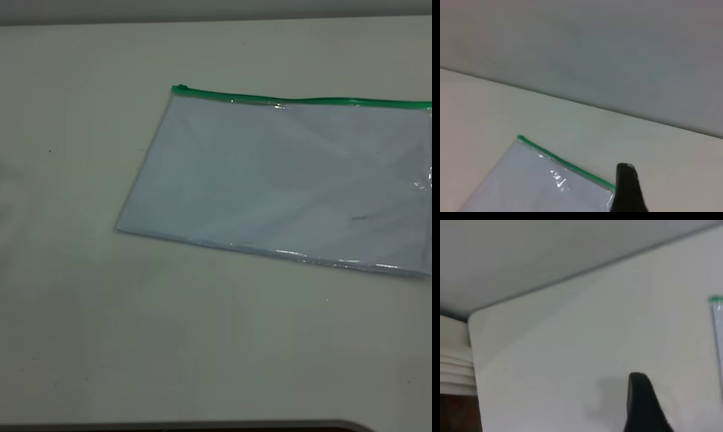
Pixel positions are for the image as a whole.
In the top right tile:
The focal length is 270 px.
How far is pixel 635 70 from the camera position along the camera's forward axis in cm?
59.5

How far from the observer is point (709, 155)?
692 mm

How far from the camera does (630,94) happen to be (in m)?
0.684

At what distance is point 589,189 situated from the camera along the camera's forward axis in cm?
65.2

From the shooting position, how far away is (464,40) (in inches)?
28.83

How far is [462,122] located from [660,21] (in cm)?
59.3

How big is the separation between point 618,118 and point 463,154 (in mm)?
429

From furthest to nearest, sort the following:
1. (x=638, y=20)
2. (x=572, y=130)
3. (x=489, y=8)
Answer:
1. (x=572, y=130)
2. (x=489, y=8)
3. (x=638, y=20)

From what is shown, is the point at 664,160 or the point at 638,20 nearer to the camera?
the point at 638,20

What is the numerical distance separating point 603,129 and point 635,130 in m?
0.089

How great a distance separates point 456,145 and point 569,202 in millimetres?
344

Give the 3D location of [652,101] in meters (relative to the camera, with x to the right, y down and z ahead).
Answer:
(0.186, -0.017, 0.679)

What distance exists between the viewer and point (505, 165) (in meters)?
0.694

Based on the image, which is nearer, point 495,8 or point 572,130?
point 495,8

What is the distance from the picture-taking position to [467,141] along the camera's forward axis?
73.8 cm

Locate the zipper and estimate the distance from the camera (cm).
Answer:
(564,164), 69.0 cm

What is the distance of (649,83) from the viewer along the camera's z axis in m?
0.619

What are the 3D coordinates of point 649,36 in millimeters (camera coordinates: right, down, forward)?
(130, -133, 498)
